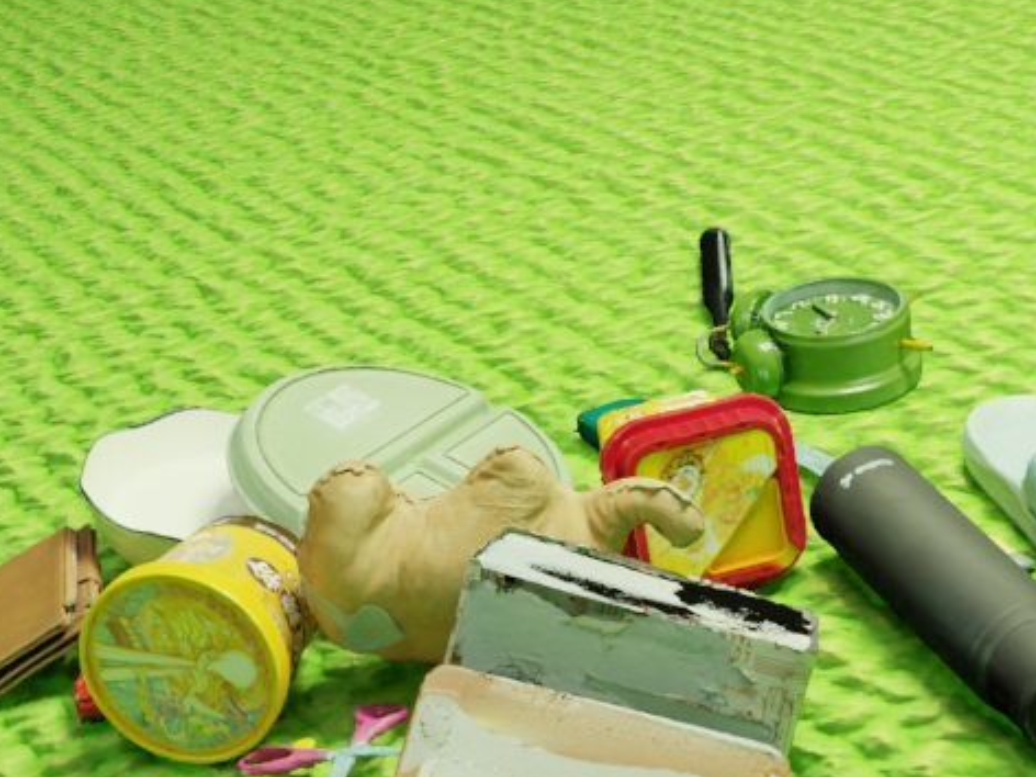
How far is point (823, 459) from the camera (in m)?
1.23
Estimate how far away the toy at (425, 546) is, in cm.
112.4
